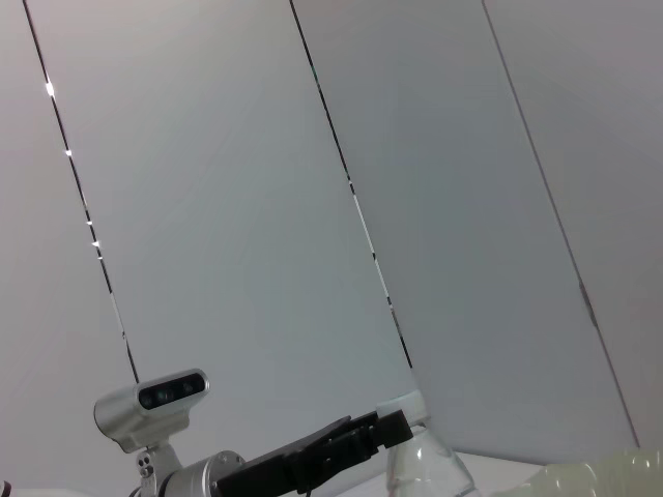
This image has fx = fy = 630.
Query: Give me the range from the camera to the surface at [391, 32].
Result: 847 mm
Query: Estimate how far from the lens the surface at [560, 80] is.
Result: 623 mm
Query: Along the viewing direction, how far away is the surface at [338, 19]?
Result: 954 mm
Query: What's the camera depth reading for the surface at [70, 461]?
Result: 825 mm
Query: Tell me the distance from the camera to the surface at [623, 388].
Result: 653 mm
Query: How far back from the lens is the surface at [193, 93]?
Result: 971 mm
Query: Could you estimate how far the surface at [440, 204] is from the camera?
Result: 845 mm
Query: Could you work out the distance between the surface at [338, 19] and the surface at [440, 204]?
Result: 337 mm
